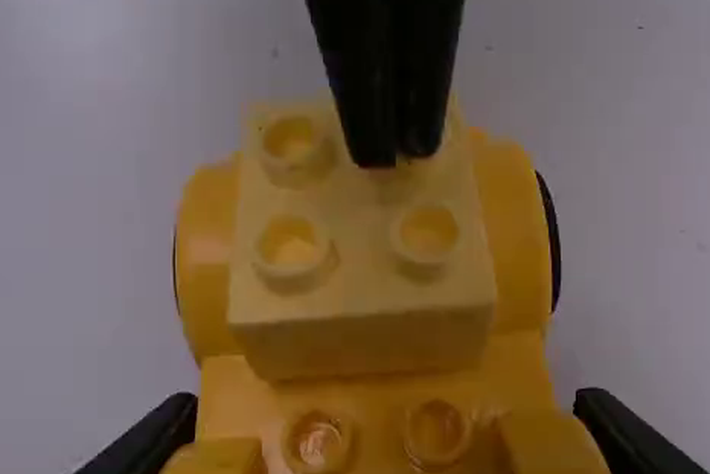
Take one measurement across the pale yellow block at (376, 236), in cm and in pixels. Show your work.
Physical size ≈ 3.2 cm
Edges: (234, 244), (485, 230)
Size in the image = √((485 - 234)² + (244 - 230)²) = 251 px
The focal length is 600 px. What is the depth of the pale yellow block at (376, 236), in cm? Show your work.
Depth = focal length × physical size / size in the image = 600 × 3.2 / 251 = 7.6 cm
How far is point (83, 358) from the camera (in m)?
0.11
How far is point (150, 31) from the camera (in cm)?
16.3
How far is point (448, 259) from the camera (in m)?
0.07
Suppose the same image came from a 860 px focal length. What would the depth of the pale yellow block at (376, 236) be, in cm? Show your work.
Depth = focal length × physical size / size in the image = 860 × 3.2 / 251 = 11.0 cm
